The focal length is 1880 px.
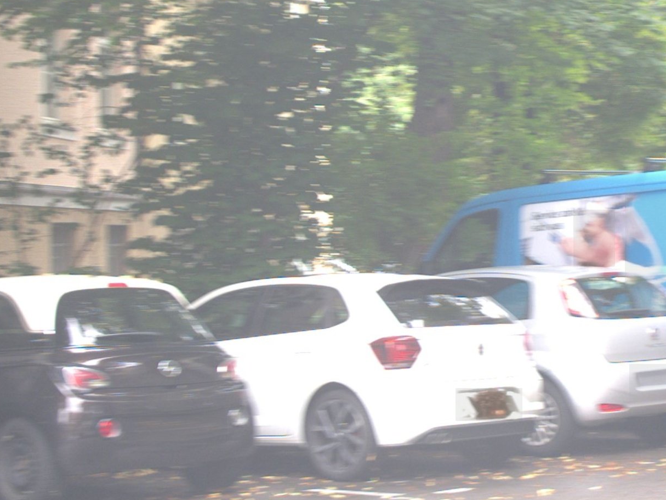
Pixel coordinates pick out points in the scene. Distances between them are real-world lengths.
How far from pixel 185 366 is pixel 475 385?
7.38 feet

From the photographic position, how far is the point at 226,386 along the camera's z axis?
468 inches

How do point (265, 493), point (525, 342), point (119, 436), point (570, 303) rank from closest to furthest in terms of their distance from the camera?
point (119, 436), point (265, 493), point (525, 342), point (570, 303)

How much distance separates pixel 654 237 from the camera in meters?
16.3

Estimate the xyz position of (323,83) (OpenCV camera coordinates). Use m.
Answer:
(-0.09, -1.62, 18.45)

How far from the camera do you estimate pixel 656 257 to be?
16232 mm

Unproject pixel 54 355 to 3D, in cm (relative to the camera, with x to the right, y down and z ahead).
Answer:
(-171, 64, 1161)

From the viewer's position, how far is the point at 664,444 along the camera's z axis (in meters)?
15.3

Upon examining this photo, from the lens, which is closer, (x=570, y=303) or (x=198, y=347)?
(x=198, y=347)

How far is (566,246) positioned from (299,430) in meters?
4.68

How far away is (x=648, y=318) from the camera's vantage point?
14430mm

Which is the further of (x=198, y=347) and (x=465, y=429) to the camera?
(x=465, y=429)

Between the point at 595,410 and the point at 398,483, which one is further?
the point at 595,410

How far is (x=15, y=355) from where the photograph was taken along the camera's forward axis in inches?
458

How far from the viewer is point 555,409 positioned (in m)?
13.6

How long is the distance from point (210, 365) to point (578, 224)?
6.01 meters

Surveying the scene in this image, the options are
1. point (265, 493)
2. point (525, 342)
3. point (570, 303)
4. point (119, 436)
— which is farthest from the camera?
point (570, 303)

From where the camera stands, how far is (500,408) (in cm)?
1288

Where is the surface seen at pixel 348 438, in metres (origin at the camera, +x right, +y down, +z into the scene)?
(0.10, 1.28, 12.88)

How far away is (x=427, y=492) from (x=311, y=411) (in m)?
1.32

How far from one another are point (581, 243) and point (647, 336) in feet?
8.86

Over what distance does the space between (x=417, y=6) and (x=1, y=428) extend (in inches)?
267

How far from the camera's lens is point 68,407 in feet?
37.2
